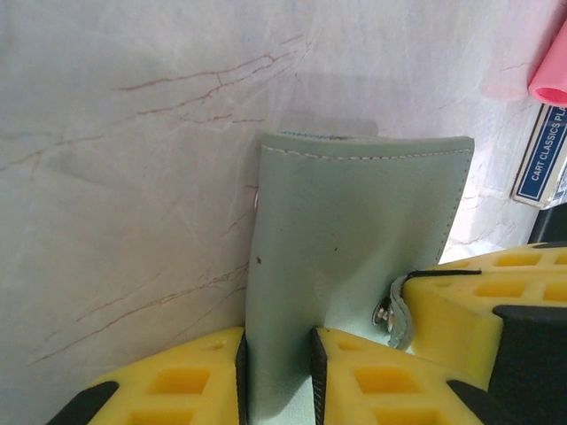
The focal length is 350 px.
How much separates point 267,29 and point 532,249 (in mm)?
93

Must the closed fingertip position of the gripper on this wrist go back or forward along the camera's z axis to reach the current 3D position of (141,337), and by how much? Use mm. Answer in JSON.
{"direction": "back", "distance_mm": 20}

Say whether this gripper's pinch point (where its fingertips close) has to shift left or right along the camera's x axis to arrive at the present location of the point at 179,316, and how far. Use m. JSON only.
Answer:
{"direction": "left", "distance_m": 0.023}

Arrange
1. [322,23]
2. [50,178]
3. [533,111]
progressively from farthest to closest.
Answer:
[533,111] > [322,23] > [50,178]

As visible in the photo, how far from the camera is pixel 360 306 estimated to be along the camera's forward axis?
0.094m

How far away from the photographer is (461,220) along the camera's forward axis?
16.4 centimetres

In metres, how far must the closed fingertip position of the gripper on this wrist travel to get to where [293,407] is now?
0.018

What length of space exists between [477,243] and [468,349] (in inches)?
5.49

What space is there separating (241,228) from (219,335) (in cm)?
2.6

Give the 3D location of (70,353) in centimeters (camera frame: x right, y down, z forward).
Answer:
(-3.9, 2.6, 6.4)

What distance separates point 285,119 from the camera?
7.8 centimetres

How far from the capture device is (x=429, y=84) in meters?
0.109

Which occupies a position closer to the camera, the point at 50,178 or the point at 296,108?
the point at 50,178

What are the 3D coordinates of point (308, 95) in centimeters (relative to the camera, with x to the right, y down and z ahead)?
(0.7, -2.7, 8.0)

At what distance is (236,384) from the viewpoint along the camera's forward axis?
67 mm

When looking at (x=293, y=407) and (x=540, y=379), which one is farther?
(x=293, y=407)

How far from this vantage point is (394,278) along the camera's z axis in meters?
0.100

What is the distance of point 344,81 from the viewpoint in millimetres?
85

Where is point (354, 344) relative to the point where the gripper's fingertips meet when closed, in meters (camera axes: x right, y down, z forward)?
(0.016, -0.006, -0.016)

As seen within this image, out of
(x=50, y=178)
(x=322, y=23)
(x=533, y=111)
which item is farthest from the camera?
(x=533, y=111)

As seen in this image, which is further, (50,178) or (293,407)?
(293,407)

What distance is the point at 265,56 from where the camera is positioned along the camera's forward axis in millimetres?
69

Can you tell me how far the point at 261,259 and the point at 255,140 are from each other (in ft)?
0.083

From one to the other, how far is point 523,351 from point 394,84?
0.238 feet

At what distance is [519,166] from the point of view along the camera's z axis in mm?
193

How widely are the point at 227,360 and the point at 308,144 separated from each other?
1.79 inches

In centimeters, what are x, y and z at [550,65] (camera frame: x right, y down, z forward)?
(12.2, -6.6, 15.4)
